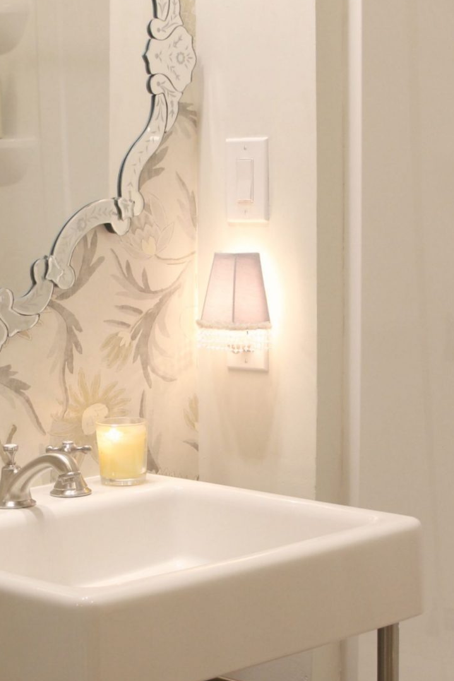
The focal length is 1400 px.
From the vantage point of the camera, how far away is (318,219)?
6.81ft

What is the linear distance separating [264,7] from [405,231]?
1.30ft

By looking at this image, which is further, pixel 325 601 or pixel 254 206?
pixel 254 206

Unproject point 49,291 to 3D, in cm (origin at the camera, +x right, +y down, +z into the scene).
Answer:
(-26, -7, 203)

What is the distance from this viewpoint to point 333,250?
6.91 ft

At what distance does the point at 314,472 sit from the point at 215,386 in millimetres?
245

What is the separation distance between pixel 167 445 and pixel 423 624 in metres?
0.50

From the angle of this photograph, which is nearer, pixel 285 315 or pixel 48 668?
pixel 48 668

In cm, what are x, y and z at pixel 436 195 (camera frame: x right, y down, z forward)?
(32, -22, 220)

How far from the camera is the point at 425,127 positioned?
218 cm

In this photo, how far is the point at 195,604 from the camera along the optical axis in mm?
1503

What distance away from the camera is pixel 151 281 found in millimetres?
2196

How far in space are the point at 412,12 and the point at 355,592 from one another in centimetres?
92

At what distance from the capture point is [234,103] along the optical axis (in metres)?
2.17

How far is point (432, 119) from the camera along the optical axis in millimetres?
2188

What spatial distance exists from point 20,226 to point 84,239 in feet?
0.45

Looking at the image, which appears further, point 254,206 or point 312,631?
point 254,206

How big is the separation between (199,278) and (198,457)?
29 centimetres

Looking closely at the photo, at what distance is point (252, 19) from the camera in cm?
213

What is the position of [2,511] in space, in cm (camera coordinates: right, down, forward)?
(-30, 23, 187)

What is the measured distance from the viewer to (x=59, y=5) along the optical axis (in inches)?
79.7
